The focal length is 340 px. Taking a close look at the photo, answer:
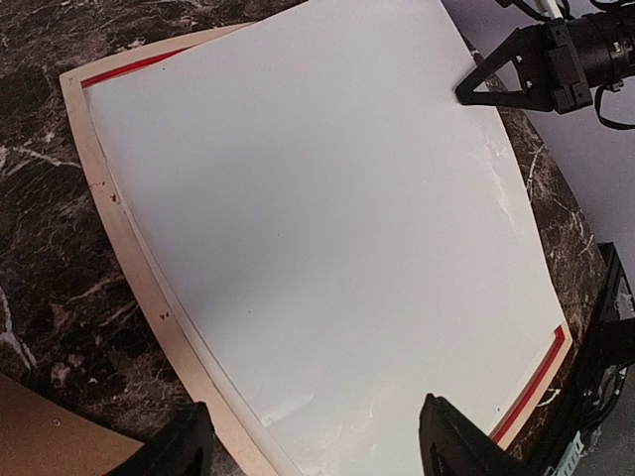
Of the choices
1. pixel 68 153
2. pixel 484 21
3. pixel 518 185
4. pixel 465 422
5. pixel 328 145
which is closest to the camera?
pixel 465 422

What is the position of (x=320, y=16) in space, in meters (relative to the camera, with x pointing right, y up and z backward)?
(0.011, 0.201, -0.262)

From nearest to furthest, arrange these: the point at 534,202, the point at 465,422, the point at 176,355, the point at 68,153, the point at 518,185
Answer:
1. the point at 465,422
2. the point at 176,355
3. the point at 68,153
4. the point at 518,185
5. the point at 534,202

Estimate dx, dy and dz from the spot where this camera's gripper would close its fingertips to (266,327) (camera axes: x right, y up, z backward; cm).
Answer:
(-2.9, -0.2, -11.6)

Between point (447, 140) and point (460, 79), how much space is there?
0.061m

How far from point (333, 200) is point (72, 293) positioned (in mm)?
188

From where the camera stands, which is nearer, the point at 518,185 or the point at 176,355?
the point at 176,355

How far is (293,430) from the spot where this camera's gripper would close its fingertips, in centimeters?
12.3

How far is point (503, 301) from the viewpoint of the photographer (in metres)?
0.278

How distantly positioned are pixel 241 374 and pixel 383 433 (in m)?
0.112

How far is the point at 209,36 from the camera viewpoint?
23.4cm

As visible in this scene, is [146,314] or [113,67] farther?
[113,67]

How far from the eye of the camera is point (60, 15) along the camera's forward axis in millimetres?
209

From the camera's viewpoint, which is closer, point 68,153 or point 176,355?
point 176,355

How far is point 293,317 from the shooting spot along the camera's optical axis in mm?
216

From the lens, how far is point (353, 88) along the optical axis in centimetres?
26.4

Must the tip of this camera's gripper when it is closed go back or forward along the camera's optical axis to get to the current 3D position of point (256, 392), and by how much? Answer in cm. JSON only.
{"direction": "forward", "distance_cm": 10.2}

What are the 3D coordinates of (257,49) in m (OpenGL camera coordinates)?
(-0.042, 0.155, -0.246)

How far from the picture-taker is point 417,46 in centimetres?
26.5

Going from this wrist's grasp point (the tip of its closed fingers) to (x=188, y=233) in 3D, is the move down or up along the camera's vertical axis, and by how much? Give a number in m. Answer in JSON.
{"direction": "up", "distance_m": 0.058}

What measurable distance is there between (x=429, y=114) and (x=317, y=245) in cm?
15.7

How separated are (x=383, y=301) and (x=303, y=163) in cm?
11.7

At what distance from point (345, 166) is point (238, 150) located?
0.265ft

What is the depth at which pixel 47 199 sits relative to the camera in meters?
0.177

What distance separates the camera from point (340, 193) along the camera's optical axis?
24.9cm

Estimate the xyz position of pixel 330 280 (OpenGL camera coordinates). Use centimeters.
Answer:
(1.5, -2.8, -23.3)

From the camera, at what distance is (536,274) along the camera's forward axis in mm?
300
